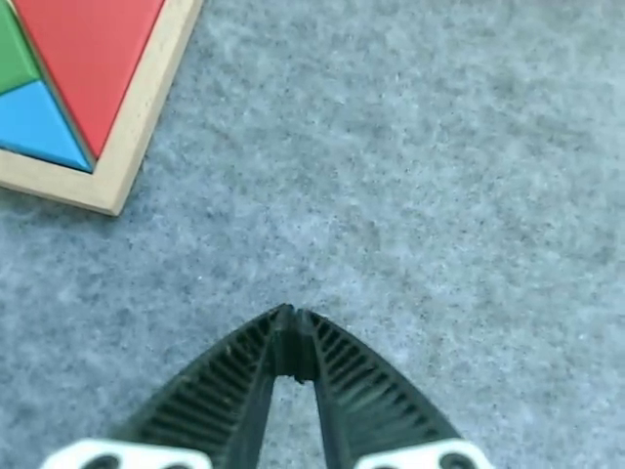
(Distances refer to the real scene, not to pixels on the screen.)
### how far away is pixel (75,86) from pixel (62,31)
about 2.1 cm

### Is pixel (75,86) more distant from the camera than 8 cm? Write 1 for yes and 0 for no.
1

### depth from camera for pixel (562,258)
about 16.0 cm

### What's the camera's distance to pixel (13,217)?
about 14.1 cm

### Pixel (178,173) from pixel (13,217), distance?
about 5.3 cm

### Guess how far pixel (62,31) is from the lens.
about 14.8 cm

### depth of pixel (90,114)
about 14.3 cm

